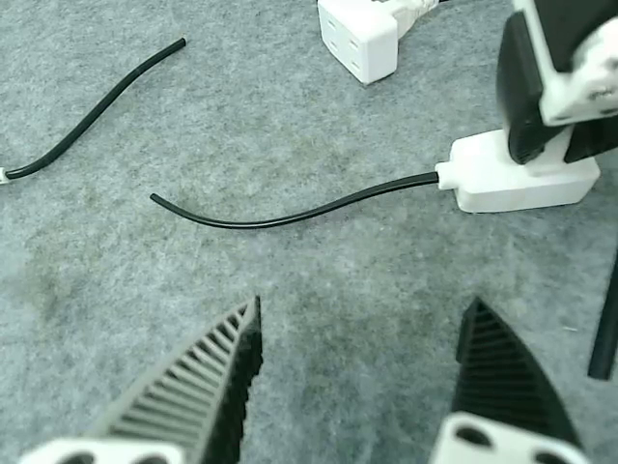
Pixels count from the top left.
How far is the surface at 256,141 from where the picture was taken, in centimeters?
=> 21.8 cm.
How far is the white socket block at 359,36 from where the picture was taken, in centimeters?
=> 20.1 cm.
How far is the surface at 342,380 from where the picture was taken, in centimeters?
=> 15.9 cm.
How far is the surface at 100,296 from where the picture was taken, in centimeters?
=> 19.2 cm.
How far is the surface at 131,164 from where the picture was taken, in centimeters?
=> 22.5 cm.
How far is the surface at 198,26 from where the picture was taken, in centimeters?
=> 26.9 cm.
